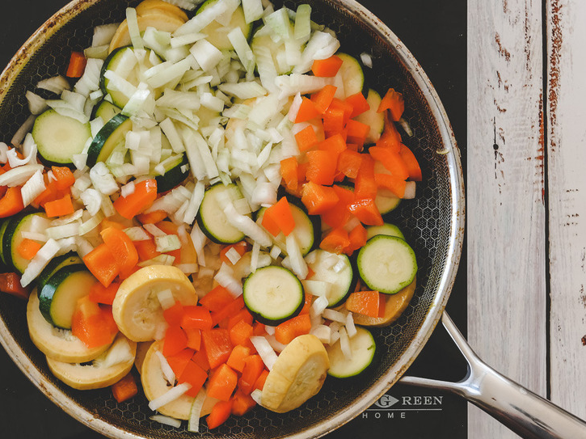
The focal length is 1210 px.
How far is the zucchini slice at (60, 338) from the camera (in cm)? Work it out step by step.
Endpoints: (28, 300), (105, 351)
Physical size: about 5.7 cm
Apparent size = sqrt((105 - 28)^2 + (351 - 300)^2) = 92 px
Depth = focal length * physical size / apparent size = 1210 * 5.7 / 92 = 75.0 cm
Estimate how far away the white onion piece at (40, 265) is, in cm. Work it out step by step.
Endpoints: (57, 241), (21, 284)
Physical size: about 3.4 cm
Apparent size = sqrt((57 - 21)^2 + (284 - 241)^2) = 56 px
Depth = focal length * physical size / apparent size = 1210 * 3.4 / 56 = 73.5 cm
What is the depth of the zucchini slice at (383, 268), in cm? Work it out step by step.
Endpoints: (356, 263), (417, 263)
Physical size: about 3.8 cm
Apparent size = 417 - 356 = 61 px
Depth = focal length * physical size / apparent size = 1210 * 3.8 / 61 = 75.4 cm
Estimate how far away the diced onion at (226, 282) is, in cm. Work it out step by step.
Endpoints: (217, 272), (242, 292)
Physical size: about 2.0 cm
Apparent size = sqrt((242 - 217)^2 + (292 - 272)^2) = 32 px
Depth = focal length * physical size / apparent size = 1210 * 2.0 / 32 = 75.6 cm
